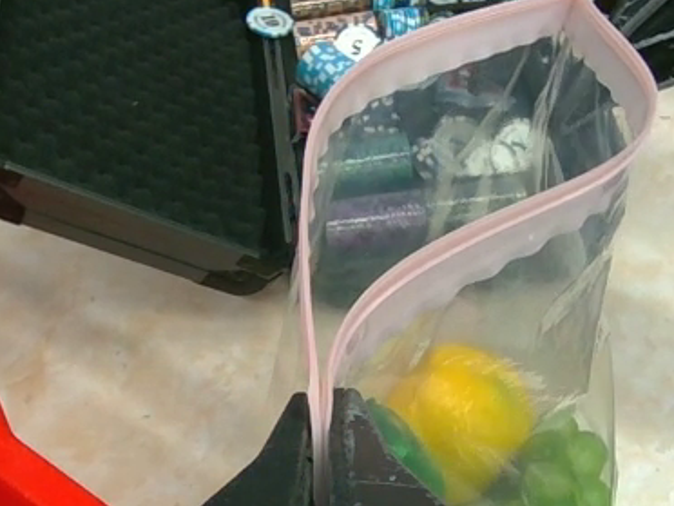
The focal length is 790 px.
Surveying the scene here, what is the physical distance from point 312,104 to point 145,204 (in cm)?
17.5

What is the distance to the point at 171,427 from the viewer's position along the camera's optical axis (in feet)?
1.621

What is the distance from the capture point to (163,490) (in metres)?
0.466

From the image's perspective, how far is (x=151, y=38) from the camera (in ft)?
1.964

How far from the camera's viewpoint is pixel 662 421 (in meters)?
0.480

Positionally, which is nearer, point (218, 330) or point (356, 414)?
point (356, 414)

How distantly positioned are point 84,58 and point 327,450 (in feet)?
1.582

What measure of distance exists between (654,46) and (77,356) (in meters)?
0.408

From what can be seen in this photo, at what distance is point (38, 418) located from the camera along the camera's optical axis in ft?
1.649

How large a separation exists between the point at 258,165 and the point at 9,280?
205 mm

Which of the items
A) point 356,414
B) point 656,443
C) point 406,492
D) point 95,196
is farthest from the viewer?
point 656,443

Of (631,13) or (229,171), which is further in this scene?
(229,171)

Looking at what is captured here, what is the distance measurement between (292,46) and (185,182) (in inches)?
7.58

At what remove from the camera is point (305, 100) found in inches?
23.96

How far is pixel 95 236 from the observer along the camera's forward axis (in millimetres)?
454

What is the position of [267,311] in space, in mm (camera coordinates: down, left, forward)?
(41, 49, 550)

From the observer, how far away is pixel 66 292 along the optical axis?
56.9 centimetres

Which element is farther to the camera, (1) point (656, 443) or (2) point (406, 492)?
(1) point (656, 443)

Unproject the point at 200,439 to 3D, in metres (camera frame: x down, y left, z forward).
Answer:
(0.118, 0.087, 0.487)

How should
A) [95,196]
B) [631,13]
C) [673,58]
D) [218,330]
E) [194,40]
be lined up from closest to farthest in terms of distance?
1. [631,13]
2. [673,58]
3. [95,196]
4. [218,330]
5. [194,40]

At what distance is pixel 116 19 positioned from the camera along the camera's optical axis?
0.584 metres

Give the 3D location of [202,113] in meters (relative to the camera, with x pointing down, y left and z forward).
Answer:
(-0.101, 0.099, 0.578)

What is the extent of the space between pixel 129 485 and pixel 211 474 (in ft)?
0.165
